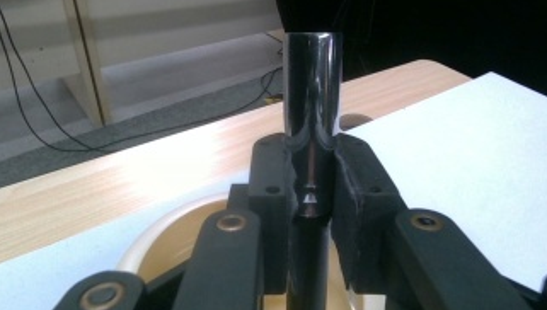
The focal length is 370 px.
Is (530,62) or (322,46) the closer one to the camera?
(322,46)

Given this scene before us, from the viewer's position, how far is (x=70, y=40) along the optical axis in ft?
3.85

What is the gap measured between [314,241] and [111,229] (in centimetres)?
20.5

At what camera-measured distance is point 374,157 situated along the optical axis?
0.09 meters

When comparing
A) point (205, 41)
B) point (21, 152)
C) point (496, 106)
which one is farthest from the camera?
point (205, 41)

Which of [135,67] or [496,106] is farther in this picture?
[135,67]

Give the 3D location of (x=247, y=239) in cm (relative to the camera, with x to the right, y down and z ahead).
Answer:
(-0.5, 1.5, 6.7)

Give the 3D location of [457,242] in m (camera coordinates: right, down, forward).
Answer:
(0.032, 0.015, 0.065)

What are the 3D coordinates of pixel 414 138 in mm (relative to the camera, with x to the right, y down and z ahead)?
(145, -17, 378)

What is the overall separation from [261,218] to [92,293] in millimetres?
33

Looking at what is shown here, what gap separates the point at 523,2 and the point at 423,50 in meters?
0.35

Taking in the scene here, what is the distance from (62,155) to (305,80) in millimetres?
1463

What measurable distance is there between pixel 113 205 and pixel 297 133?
0.25 m

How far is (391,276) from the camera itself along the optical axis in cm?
7.6

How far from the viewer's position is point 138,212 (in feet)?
0.89

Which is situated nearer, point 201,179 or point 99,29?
point 201,179

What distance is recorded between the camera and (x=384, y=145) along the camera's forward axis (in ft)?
1.19

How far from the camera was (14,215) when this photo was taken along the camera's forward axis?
11.16 inches

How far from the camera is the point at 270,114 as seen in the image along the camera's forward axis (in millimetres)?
423

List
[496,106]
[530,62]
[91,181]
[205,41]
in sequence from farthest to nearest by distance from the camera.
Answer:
[205,41], [530,62], [496,106], [91,181]

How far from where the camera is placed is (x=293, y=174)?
9.3 cm

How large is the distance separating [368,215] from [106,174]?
11.88 inches

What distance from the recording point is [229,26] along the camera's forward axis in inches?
61.75
